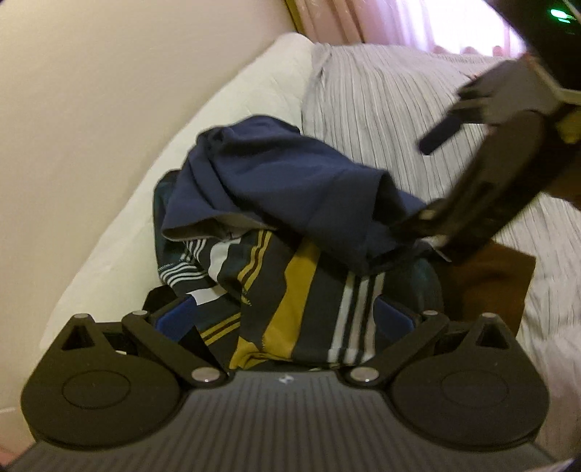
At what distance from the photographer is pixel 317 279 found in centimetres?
24.1

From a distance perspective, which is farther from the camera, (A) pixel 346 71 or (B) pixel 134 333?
(A) pixel 346 71

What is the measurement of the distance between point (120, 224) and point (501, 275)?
1.765 feet

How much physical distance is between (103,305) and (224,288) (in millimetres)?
163

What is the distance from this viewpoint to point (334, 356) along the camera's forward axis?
0.681ft

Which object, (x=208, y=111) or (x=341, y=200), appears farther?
(x=208, y=111)

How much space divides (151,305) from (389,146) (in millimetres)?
493

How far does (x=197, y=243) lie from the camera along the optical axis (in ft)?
0.89

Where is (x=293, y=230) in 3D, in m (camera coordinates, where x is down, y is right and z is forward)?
(-0.009, 0.003, 0.247)

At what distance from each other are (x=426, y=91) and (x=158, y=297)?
26.18 inches

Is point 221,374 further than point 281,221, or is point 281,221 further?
point 281,221

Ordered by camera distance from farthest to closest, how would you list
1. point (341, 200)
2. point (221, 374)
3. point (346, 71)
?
point (346, 71) > point (341, 200) > point (221, 374)

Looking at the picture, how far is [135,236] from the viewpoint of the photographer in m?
0.30

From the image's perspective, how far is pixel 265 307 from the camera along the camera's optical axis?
224 millimetres

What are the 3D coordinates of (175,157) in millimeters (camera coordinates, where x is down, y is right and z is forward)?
(-129, -181, 383)

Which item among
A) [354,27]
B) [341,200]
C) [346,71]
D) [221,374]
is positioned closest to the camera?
[221,374]

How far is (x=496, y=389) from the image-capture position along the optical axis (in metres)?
0.04

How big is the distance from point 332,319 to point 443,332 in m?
0.15

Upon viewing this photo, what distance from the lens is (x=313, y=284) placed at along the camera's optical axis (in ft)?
0.79

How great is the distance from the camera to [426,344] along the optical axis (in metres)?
0.07

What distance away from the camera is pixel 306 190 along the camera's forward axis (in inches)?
9.40

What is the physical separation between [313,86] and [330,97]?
0.325 ft

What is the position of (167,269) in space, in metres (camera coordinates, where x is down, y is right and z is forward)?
(0.032, -0.136, 0.274)
